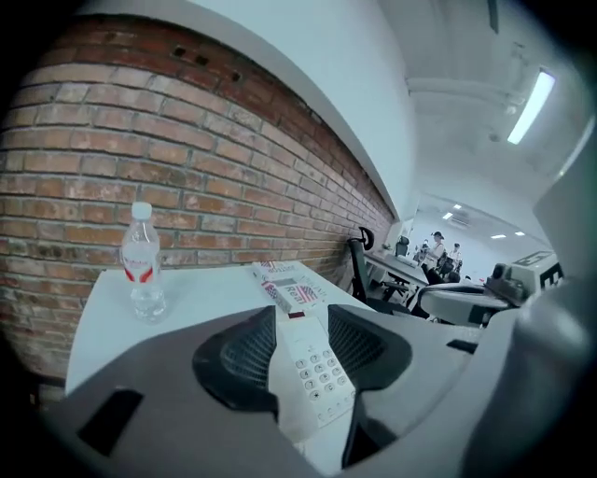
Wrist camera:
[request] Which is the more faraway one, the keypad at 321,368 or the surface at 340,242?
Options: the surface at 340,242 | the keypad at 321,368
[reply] the surface at 340,242
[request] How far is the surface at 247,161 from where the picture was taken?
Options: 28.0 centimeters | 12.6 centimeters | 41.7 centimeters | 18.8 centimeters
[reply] 41.7 centimeters
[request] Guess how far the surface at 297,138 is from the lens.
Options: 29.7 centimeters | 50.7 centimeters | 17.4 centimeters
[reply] 50.7 centimeters
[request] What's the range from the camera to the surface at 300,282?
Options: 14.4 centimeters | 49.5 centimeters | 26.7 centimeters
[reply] 49.5 centimeters
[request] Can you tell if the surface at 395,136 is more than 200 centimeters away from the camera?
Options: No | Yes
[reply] No
